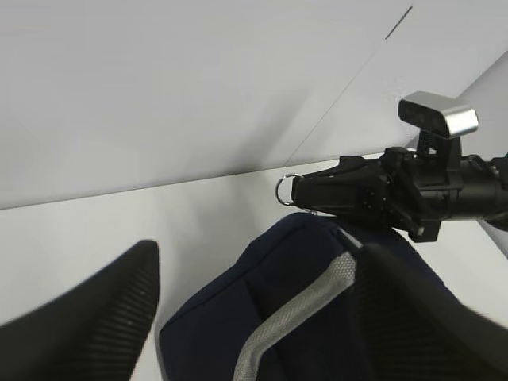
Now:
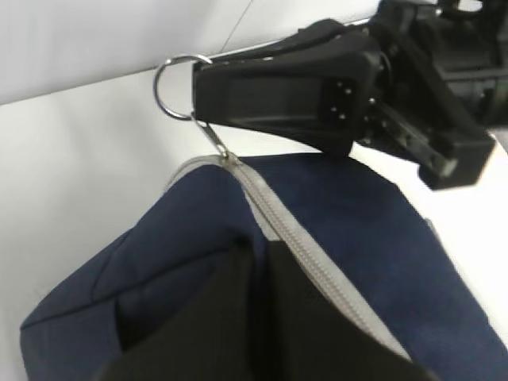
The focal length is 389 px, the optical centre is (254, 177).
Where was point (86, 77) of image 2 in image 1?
[199, 177]
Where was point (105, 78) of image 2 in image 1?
[209, 179]
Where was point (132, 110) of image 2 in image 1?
[226, 200]
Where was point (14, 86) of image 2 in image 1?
[161, 178]
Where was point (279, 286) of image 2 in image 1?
on the gripper
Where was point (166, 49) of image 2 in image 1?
[249, 163]
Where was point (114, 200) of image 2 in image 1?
[216, 257]
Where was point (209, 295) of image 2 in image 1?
on the gripper
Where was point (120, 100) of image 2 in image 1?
[219, 193]
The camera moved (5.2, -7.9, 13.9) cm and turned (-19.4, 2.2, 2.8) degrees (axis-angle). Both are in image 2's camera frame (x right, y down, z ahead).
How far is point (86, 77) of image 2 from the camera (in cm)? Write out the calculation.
Same point in image 1: (199, 177)
Lens distortion: small
Corrected for the turn = (199, 177) rotated by (19.4, -2.2, -2.8) degrees = (176, 43)
Disparity in x = 176 − 86 = 90 px
Pixels from centre = 176 − 254 = -78 px
Depth = (focal length × move right − pixels from centre × move ahead) ÷ disparity = (389 × 5.2 − (-78) × 13.9) ÷ 90 = (2022.8 − (-1084.2)) ÷ 90 = 3107 ÷ 90 = 34.5 cm
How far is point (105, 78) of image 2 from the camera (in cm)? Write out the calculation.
Same point in image 1: (209, 179)
Lens distortion: small
Corrected for the turn = (209, 179) rotated by (19.4, -2.2, -2.8) degrees = (187, 45)
Disparity in x = 187 − 105 = 82 px
Pixels from centre = 187 − 254 = -67 px
Depth = (focal length × move right − pixels from centre × move ahead) ÷ disparity = (389 × 5.2 − (-67) × 13.9) ÷ 82 = (2022.8 − (-931.3)) ÷ 82 = 2954.1 ÷ 82 = 36.0 cm
